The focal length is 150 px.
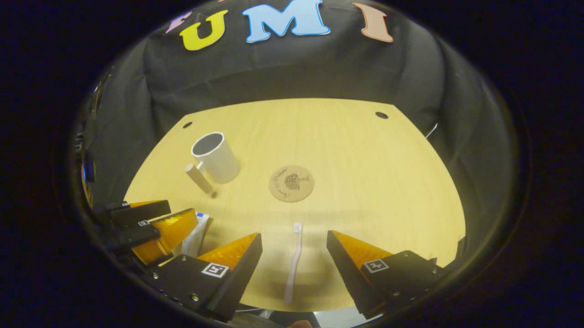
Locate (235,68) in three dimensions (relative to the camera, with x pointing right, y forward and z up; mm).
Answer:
(-267, 496, 535)

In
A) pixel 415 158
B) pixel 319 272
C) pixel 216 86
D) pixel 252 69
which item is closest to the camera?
pixel 319 272

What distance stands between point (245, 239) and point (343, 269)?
97 mm

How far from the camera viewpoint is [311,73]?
48.7 cm

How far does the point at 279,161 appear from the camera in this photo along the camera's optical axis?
0.335m

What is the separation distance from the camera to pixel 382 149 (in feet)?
1.130

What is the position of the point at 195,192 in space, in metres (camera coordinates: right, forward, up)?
(-0.229, 0.286, -0.065)

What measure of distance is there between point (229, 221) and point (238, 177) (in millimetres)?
114

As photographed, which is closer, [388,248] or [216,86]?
[388,248]

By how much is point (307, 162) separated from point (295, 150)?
2.17 inches

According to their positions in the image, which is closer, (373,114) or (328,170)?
(328,170)

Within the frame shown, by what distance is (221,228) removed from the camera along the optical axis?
0.229 m

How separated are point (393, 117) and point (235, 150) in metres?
0.604

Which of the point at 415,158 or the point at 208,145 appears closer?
the point at 208,145

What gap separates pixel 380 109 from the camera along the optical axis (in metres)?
0.507

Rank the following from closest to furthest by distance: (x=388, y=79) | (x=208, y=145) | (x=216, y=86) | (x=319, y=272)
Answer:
(x=319, y=272) < (x=208, y=145) < (x=388, y=79) < (x=216, y=86)

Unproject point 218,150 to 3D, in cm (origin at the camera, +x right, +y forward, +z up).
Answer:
(-13.2, 23.8, 3.6)

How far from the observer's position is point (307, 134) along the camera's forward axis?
0.409 metres

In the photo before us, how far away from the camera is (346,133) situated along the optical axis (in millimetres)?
402

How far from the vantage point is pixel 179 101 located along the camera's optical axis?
62.5 centimetres

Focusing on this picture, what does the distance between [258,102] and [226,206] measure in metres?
0.569

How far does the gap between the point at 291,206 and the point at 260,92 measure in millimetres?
615

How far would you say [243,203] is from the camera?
0.867ft
